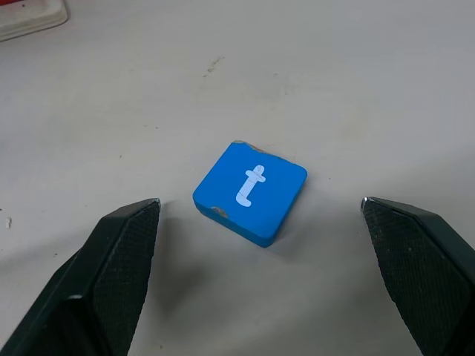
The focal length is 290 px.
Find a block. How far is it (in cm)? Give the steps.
Pixel: (248, 193)
Opposite edges: (210, 169), (289, 210)
Size in pixels = sqrt((289 - 210)^2 + (210 - 169)^2) = 89 px
Real size ≈ 3.1 cm
Distance from the camera = focal length * real size / size in pixels = 290 * 3.1 / 89 = 10.1 cm
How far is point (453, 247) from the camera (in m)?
0.064
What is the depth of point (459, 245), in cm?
6.5
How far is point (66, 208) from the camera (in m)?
0.115
